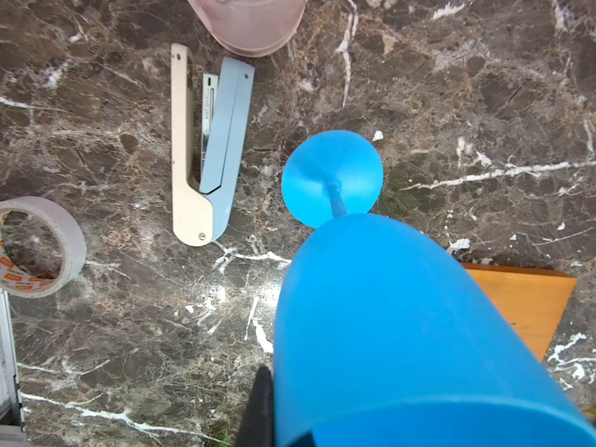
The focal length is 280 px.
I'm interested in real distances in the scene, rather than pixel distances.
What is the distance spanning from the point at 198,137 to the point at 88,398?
32.9 cm

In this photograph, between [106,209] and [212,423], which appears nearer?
[106,209]

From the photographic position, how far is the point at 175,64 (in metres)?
0.20

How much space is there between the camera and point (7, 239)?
25.4cm

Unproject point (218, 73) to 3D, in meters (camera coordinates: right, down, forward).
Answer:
(-0.072, -0.126, 0.241)

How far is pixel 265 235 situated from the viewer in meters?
0.29

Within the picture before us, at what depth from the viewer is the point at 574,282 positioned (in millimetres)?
325

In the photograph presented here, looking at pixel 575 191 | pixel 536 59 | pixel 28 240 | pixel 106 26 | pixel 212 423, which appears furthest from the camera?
pixel 212 423

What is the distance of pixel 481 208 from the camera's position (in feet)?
1.02

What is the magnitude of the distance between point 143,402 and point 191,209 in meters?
0.26

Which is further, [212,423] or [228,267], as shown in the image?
[212,423]

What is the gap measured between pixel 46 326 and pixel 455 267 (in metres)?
0.40

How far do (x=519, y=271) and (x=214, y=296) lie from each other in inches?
12.99

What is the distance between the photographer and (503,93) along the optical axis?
282 mm

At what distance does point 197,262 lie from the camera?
0.939ft

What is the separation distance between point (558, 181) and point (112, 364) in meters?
0.53

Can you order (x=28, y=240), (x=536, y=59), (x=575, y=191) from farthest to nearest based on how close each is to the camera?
(x=575, y=191)
(x=536, y=59)
(x=28, y=240)

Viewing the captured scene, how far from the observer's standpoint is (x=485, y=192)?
30.6 centimetres

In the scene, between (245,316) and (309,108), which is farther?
(245,316)

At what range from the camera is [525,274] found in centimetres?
31.7

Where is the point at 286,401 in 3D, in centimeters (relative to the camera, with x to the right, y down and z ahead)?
(-0.3, 3.9, 6.4)

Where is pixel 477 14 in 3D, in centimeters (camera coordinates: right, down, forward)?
(15.7, -17.4, 26.0)

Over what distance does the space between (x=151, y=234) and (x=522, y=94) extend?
15.20 inches
